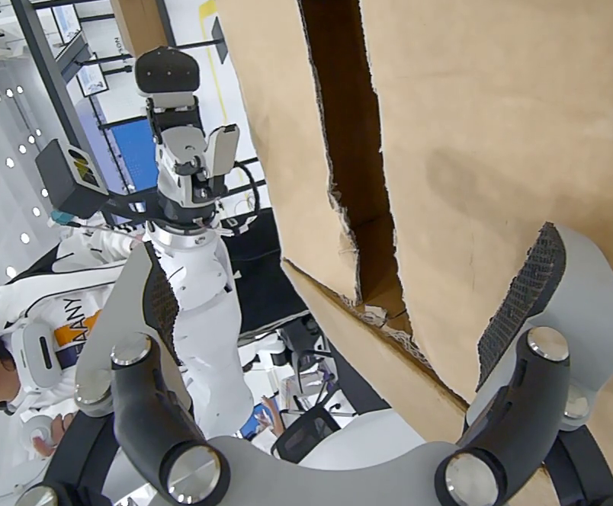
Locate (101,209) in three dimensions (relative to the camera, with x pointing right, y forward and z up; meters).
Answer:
(-0.173, 0.319, 0.036)

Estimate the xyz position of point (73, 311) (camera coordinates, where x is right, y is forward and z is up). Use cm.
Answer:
(-52.1, 86.4, -12.9)

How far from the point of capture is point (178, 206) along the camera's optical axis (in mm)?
363

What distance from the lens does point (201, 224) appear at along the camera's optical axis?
38.6 centimetres

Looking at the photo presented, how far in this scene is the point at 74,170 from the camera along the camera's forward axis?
0.994ft

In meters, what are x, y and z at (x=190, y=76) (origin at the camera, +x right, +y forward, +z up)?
(-0.111, 0.338, 0.163)

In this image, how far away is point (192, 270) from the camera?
0.42 m

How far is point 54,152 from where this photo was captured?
0.31 meters

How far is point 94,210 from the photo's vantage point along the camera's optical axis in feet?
1.02

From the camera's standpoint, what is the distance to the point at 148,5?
1103 millimetres

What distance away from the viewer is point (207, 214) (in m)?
0.38

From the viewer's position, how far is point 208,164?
31.5 cm
